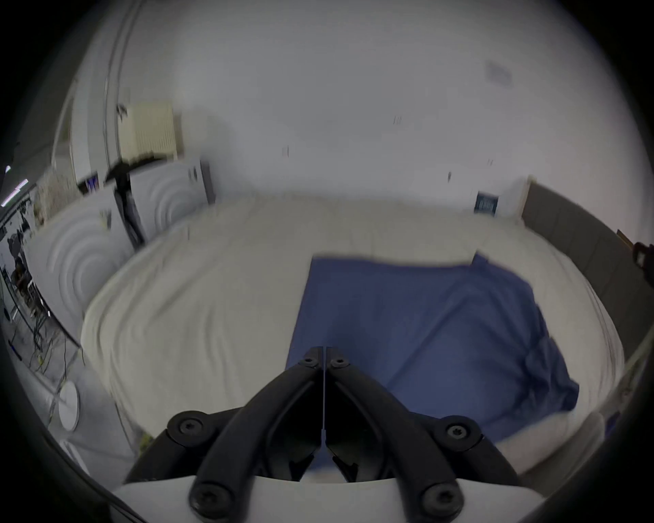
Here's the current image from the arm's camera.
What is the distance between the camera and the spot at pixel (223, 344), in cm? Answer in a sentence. The range from the camera to the spot at pixel (223, 344) is 29.6 cm.
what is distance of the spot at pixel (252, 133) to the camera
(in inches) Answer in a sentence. The spot at pixel (252, 133) is at a depth of 39.3 in.
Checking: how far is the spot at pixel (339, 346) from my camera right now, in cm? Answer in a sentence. The distance between the lens and the spot at pixel (339, 346) is 30.0 cm.
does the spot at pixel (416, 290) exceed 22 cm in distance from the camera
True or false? True
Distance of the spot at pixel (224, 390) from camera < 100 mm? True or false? False
